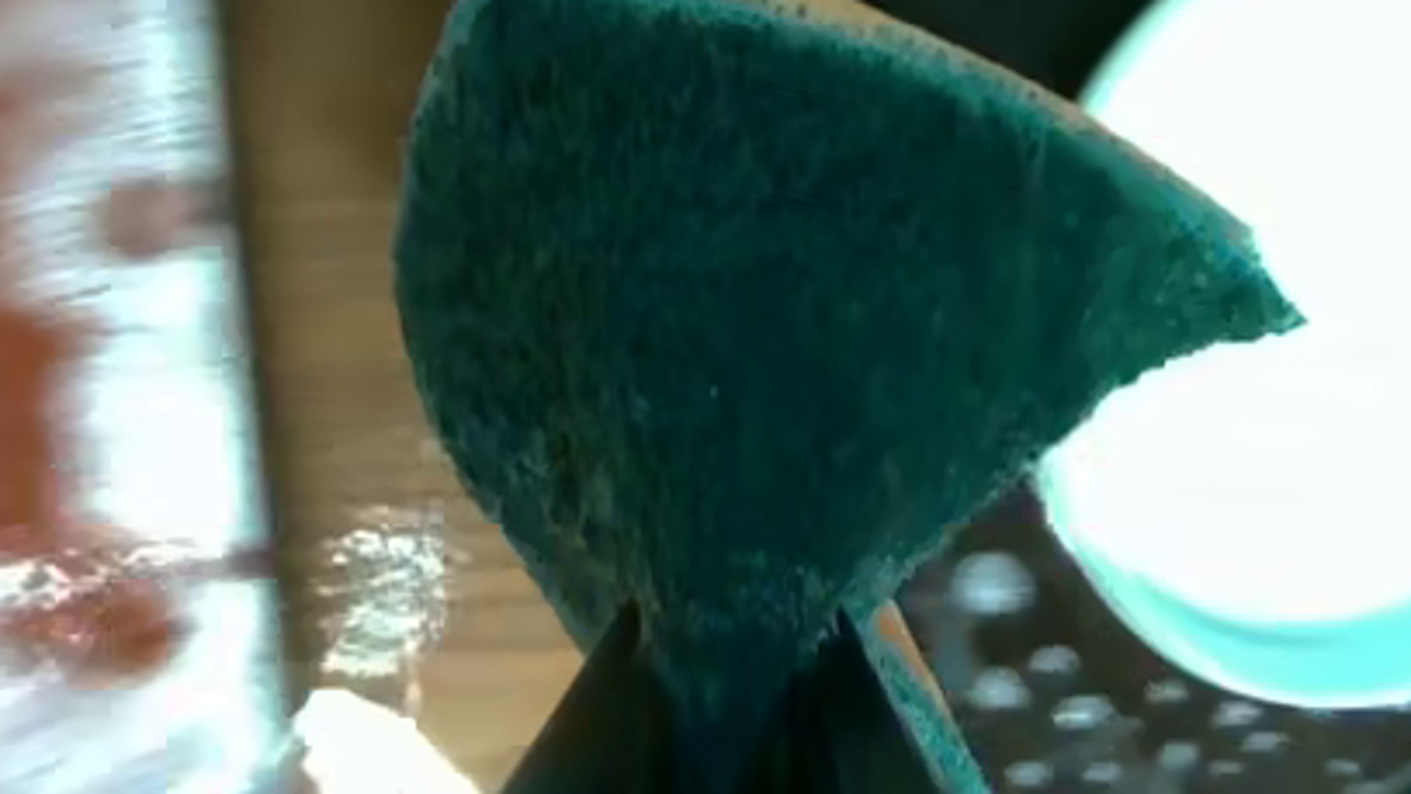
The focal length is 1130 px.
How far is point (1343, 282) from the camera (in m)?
0.27
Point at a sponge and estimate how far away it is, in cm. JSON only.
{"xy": [802, 265], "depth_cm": 7.6}
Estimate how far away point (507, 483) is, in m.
0.09
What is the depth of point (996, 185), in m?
0.07
